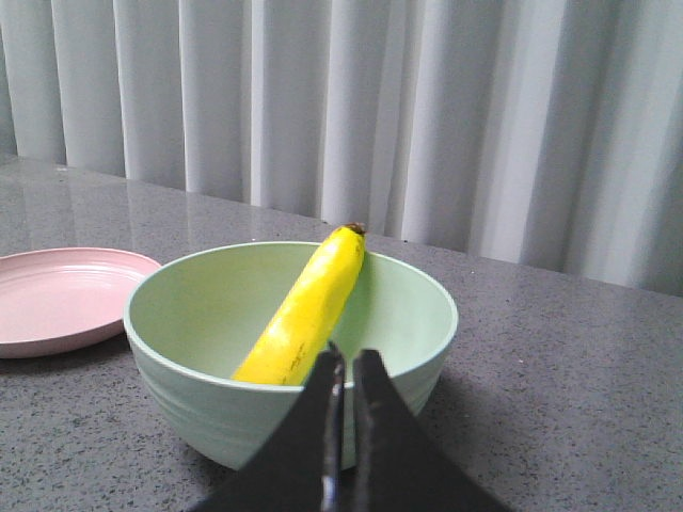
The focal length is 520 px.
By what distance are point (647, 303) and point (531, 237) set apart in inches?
5.86

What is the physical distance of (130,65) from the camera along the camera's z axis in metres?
0.91

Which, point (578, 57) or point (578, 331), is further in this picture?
point (578, 57)

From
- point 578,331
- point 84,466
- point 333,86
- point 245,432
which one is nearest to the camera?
point 245,432

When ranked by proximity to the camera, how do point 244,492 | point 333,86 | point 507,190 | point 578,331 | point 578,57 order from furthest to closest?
point 333,86
point 507,190
point 578,57
point 578,331
point 244,492

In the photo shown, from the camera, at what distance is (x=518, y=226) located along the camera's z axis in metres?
0.67

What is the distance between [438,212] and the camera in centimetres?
73.3

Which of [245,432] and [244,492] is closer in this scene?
[244,492]

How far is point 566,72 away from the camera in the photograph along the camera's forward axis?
1.979 feet

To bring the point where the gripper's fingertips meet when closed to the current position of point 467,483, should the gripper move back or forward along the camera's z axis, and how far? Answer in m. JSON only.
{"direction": "back", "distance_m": 0.049}

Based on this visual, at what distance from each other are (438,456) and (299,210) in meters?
0.80

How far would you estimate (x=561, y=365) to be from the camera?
44.9 centimetres

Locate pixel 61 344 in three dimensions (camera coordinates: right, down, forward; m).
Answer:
(-0.211, 0.073, 0.390)

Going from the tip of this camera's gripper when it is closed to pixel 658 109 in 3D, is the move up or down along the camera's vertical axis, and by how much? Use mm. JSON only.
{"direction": "up", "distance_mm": 180}

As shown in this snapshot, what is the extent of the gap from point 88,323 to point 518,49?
555 mm

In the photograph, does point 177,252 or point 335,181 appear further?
point 335,181

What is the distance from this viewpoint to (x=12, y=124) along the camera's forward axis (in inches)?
44.11

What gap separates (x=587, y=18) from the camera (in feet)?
1.93

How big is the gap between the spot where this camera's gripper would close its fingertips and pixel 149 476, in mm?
240

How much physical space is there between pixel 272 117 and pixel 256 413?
64.7 centimetres

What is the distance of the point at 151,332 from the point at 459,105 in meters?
0.50

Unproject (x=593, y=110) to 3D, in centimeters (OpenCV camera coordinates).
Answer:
(29.4, -16.0, 62.5)

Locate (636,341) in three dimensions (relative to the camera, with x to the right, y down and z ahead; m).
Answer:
(0.274, 0.091, 0.497)

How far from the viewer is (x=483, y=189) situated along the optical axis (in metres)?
0.71

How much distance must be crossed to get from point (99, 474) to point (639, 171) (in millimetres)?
604

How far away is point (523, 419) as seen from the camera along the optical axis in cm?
37.5

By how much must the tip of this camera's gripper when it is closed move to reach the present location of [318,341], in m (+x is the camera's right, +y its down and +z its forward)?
(-0.019, 0.033, 0.232)
